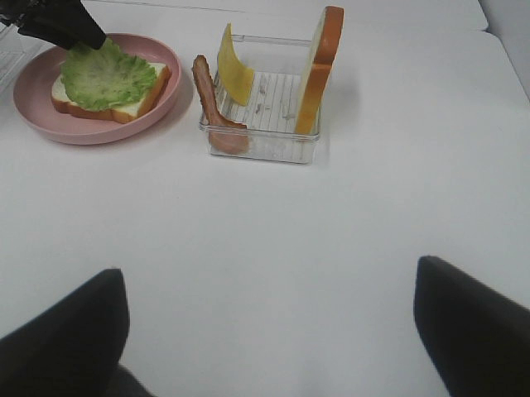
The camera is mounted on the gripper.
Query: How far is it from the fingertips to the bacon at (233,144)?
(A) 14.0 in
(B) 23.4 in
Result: A
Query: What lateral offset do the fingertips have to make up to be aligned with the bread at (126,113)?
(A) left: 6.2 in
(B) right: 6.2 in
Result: A
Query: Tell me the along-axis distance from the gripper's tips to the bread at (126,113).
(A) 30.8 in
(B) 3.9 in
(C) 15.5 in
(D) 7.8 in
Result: C
